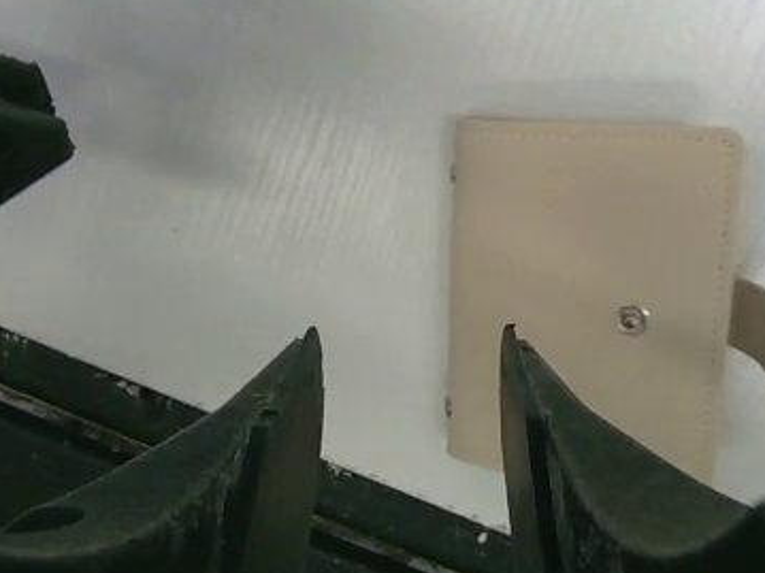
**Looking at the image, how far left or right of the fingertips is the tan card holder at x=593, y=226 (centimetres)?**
4.7 right

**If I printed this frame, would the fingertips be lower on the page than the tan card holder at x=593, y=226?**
yes

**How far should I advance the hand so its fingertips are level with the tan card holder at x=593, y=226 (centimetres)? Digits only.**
6.9

